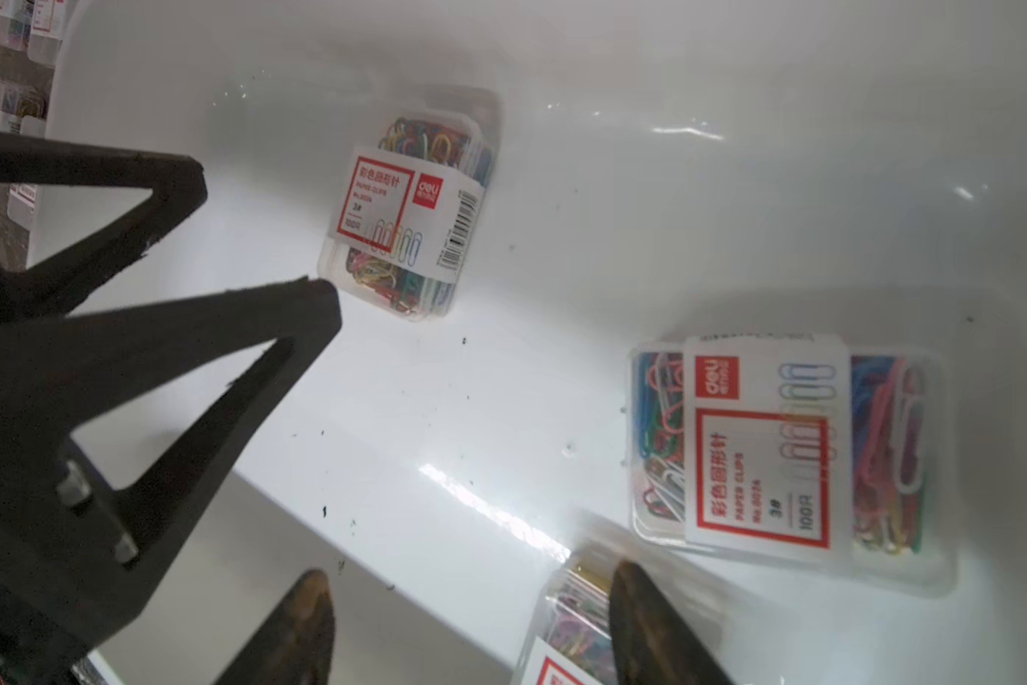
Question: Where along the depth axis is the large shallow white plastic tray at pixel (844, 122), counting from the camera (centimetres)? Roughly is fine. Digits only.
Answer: 13

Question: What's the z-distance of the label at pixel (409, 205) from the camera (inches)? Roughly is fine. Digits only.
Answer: 7

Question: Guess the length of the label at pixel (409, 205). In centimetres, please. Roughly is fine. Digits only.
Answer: 5

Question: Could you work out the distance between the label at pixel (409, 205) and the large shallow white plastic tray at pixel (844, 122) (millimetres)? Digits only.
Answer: 128

